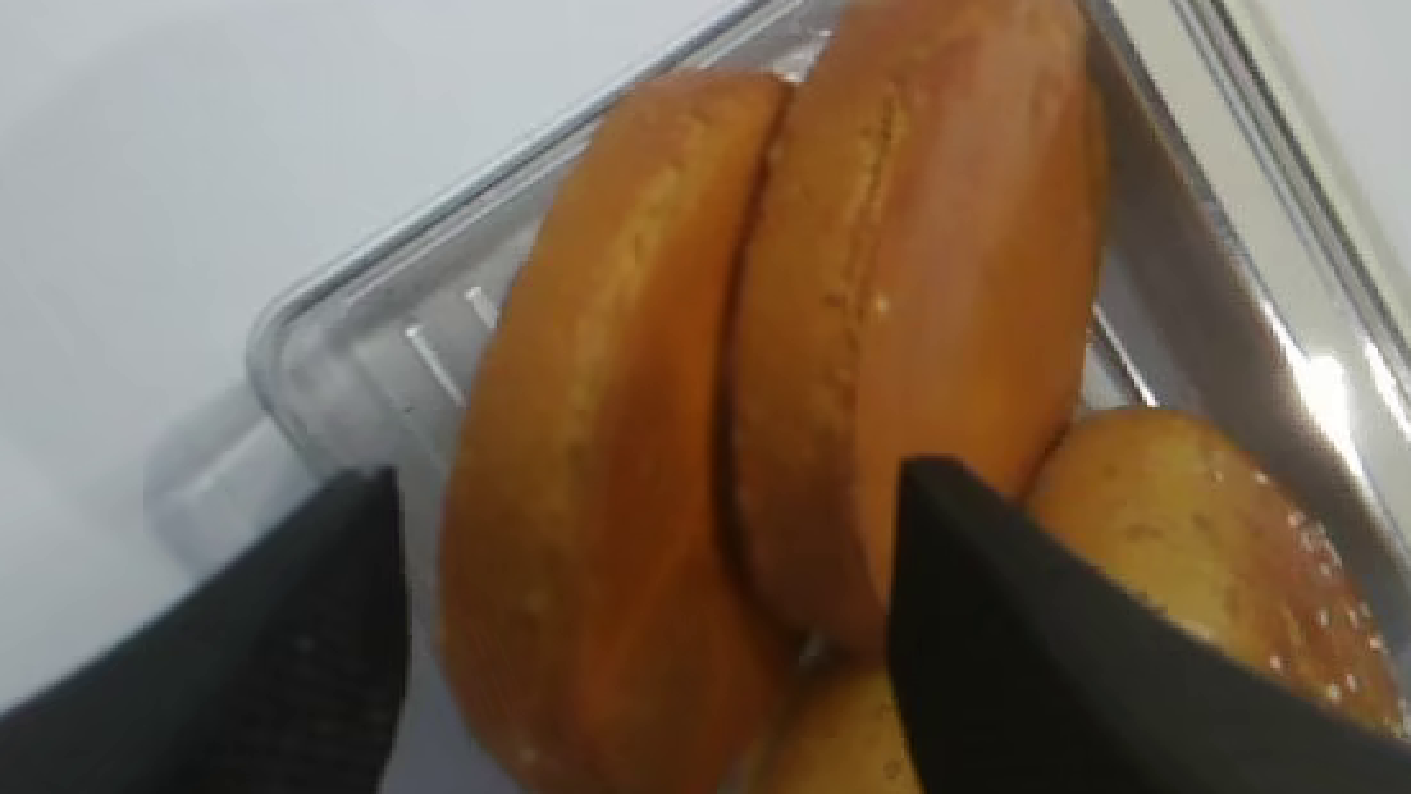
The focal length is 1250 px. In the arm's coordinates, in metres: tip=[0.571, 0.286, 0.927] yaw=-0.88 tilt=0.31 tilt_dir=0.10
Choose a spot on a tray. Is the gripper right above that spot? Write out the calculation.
Tray: pixel (1240, 316)
Spot straight below the gripper: (634, 575)
Gap right in the picture: about 0.111 m
Gap up in the picture: about 0.017 m
Picture right, in the arm's axes = (cos(yaw), sin(yaw)) = (cos(-0.88), sin(-0.88)) = (0.637, -0.771)
Picture up, in the arm's axes = (-sin(yaw), cos(yaw)) = (0.771, 0.637)
Move = gap right * picture right + gap up * picture up = 0.111 * (0.637, -0.771) + 0.017 * (0.771, 0.637) = (0.084, -0.075) m
Target = tip + move = (0.571, 0.286) + (0.084, -0.075) = (0.655, 0.211) m
Distance to move = sqrt(0.084^2 + (-0.075)^2) = 0.113 m
Lined up (within 0.02 m)? 0.113 >= 0.02, so no
